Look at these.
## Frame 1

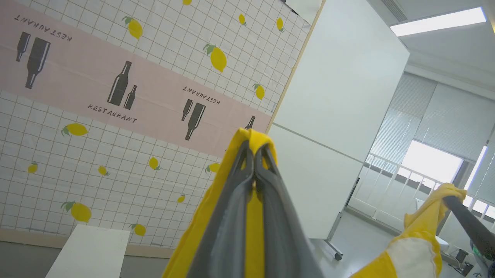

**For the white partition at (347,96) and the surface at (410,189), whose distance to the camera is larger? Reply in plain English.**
I think the surface at (410,189).

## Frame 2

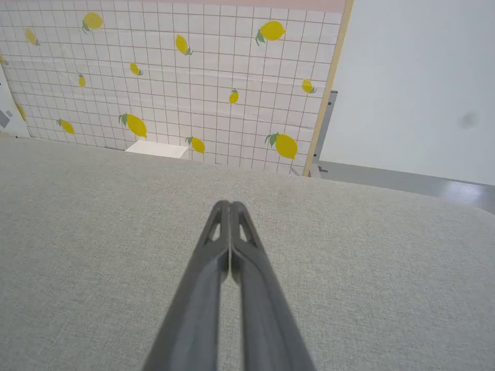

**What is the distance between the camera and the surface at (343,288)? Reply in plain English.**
It's 0.8 feet away.

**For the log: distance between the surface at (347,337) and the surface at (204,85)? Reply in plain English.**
Close to 2.7 feet.

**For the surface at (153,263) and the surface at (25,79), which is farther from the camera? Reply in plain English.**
The surface at (25,79) is further.

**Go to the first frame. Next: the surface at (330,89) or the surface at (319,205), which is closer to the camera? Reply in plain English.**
It looks like the surface at (330,89) is nearer.

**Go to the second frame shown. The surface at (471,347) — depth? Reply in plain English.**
About 0.7 feet.

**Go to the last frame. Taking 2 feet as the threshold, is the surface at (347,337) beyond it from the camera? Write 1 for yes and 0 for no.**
0

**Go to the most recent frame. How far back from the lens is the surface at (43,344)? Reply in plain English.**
Maybe 0.6 feet.

